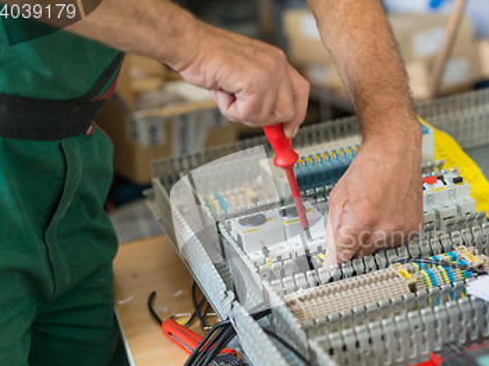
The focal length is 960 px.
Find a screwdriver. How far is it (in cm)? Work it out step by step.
Pixel: (287, 166)
Edges: (275, 124), (307, 252)
Size in the image = √((307 - 275)² + (252 - 124)²) = 132 px
Actual size ≈ 14.0 cm
Depth = focal length · actual size / size in the image = 960 · 14.0 / 132 = 101.8 cm
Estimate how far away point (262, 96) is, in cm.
92.9
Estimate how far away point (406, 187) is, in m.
1.050
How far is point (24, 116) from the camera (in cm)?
103.0
